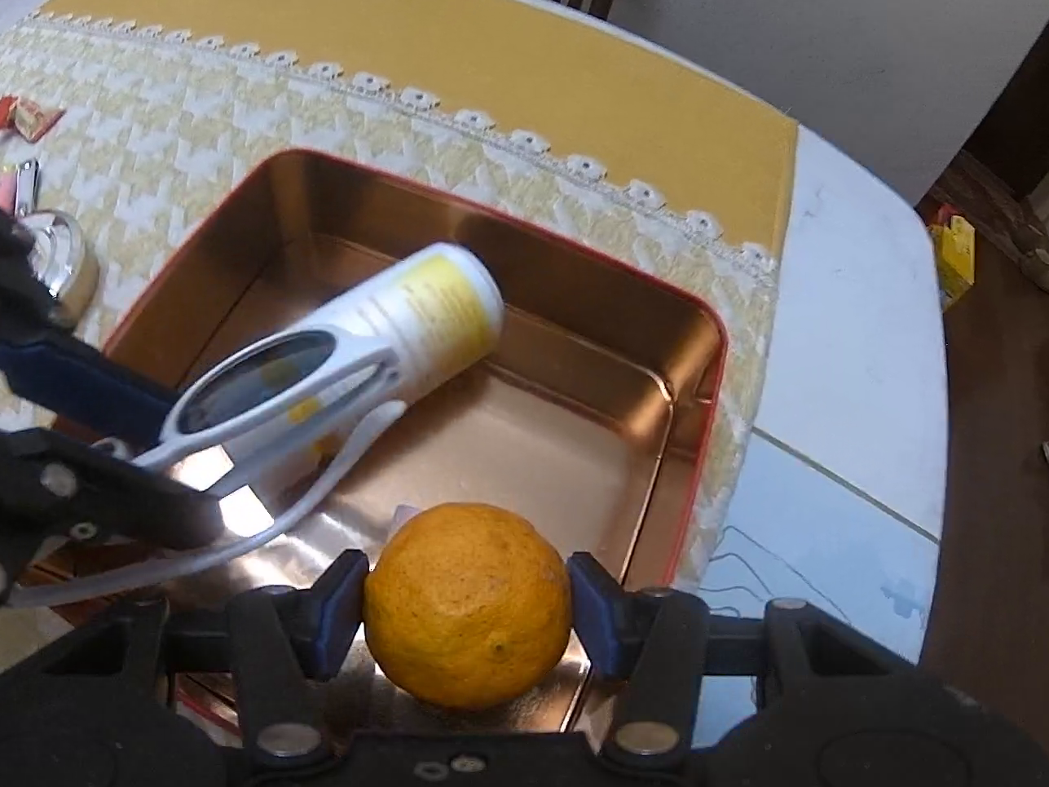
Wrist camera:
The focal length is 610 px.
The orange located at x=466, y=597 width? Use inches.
Best guess: 1.7in.
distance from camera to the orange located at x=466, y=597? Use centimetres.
About 11.8cm.
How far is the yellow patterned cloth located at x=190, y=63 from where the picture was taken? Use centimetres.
Estimated at 32.1cm.
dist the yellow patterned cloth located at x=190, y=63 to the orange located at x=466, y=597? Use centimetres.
My estimate is 38.9cm.
